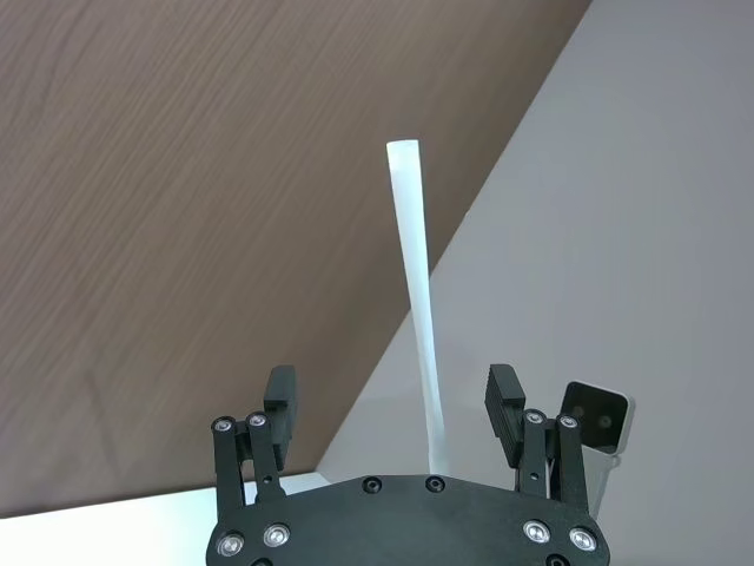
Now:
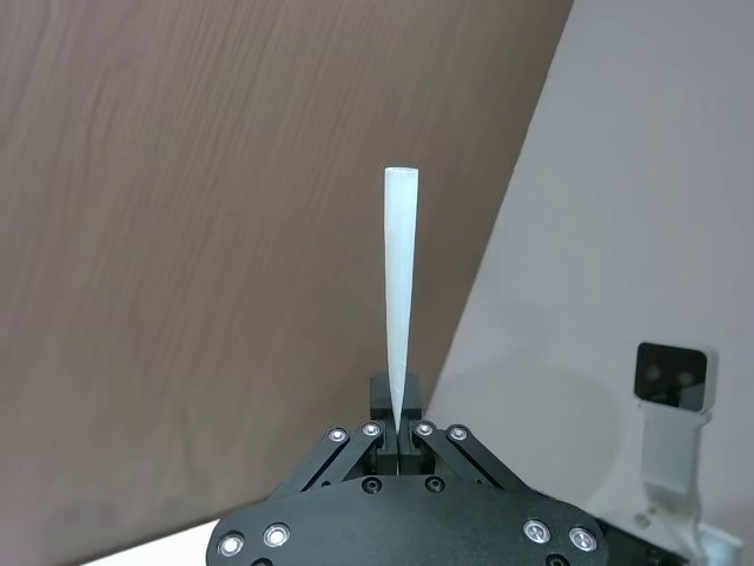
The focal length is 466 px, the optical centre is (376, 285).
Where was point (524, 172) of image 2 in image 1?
[475, 217]
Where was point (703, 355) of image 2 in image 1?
[625, 400]
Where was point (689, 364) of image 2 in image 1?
[609, 410]
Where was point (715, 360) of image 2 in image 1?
[633, 407]
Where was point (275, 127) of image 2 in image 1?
[258, 103]
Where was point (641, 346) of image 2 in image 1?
[570, 384]
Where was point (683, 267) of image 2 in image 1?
[600, 332]
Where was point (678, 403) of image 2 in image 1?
[594, 444]
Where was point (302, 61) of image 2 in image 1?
[300, 47]
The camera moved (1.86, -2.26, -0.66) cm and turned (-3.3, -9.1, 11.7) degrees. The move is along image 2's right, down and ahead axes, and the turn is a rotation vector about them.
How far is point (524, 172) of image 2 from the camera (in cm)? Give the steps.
In image 1: (475, 217)
Lens distortion: small
With the camera's turn undone = (475, 217) rotated by (3.3, 9.1, -11.7) degrees = (537, 158)
Parallax in y = 158 − 172 = -14 px
Pixels from centre = 158 − 285 = -127 px
Depth = (focal length × move down − pixels from centre × move ahead) ÷ parallax = (466 × (-2.26) − (-127) × (-0.66)) ÷ (-14) = (-1053.16 − 83.82) ÷ (-14) = -1136.98 ÷ (-14) = 81.2 cm
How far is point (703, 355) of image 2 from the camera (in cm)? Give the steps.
In image 1: (625, 400)
Lens distortion: small
With the camera's turn undone = (625, 400) rotated by (3.3, 9.1, -11.7) degrees = (744, 317)
Parallax in x = 744 − 703 = 41 px
Pixels from centre = 744 − 376 = 368 px
Depth = (focal length × move right − pixels from centre × move ahead) ÷ parallax = (466 × 1.86 − 368 × (-0.66)) ÷ 41 = (866.76 − (-242.88)) ÷ 41 = 1109.64 ÷ 41 = 27.1 cm
